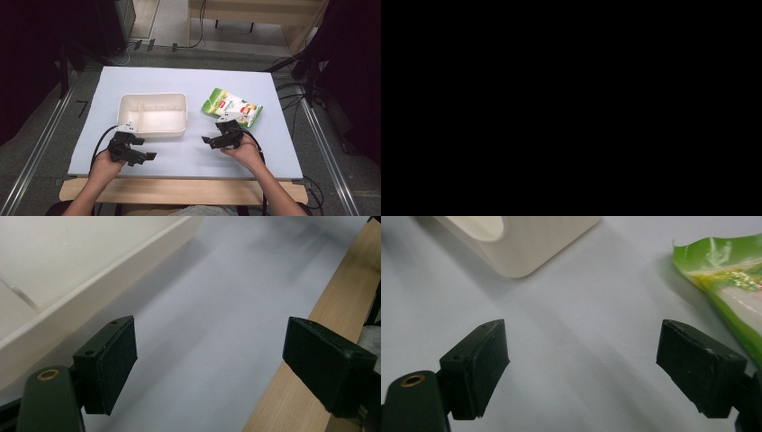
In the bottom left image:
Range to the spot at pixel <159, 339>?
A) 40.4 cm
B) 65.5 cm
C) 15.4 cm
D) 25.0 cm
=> C)
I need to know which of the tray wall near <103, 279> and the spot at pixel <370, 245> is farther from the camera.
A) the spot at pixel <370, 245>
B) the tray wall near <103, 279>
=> A)
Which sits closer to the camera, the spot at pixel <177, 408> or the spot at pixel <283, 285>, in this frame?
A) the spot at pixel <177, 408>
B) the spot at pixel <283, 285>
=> A)
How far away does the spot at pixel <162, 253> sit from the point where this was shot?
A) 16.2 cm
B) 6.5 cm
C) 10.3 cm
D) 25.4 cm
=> A)
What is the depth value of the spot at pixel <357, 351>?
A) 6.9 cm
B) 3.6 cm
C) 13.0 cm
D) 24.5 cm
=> A)
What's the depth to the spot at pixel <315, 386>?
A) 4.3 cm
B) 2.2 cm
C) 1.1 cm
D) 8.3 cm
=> D)
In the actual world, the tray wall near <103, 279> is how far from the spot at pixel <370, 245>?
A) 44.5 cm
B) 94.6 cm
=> A)
